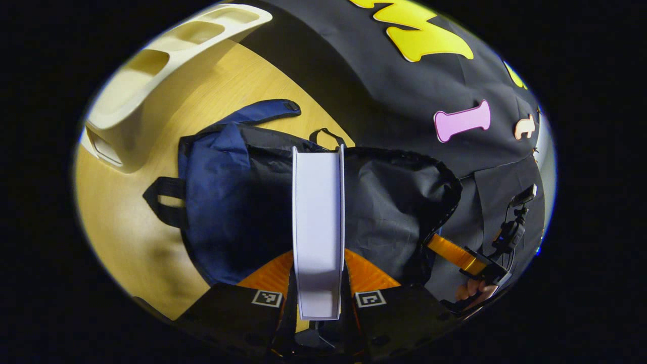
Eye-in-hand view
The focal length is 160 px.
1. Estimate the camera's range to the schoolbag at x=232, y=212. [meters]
roughly 0.166 m
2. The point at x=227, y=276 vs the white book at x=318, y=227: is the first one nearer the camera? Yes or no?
no
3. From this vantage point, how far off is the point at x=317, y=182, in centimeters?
roughly 11.5 cm
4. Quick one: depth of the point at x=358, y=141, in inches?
roughly 24.9 in
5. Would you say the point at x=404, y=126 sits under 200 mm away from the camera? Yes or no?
no
